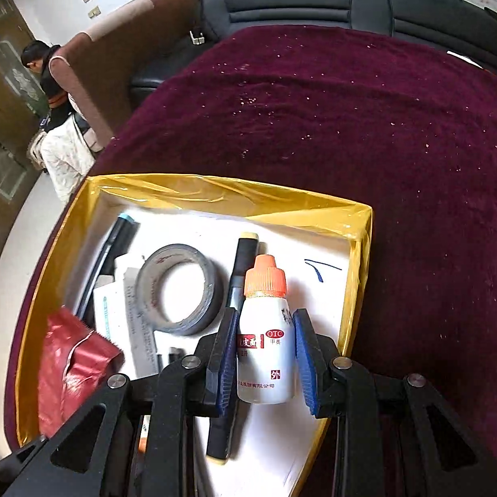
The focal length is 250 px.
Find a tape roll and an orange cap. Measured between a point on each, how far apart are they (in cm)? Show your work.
Tape roll: pixel (171, 255), depth ≈ 15.6 cm
Orange cap: pixel (265, 279), depth ≈ 11.6 cm
Difference in the image plane ≈ 6.3 cm
Depth difference = 15.6 - 11.6 = 4.0 cm
Straight-line distance = sqrt(difference in the image plane^2 + depth difference^2) = sqrt(6.3^2 + 4.0^2) = 7.5 cm
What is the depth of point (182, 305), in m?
0.15
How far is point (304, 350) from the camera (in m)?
0.09
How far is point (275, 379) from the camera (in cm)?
9.7
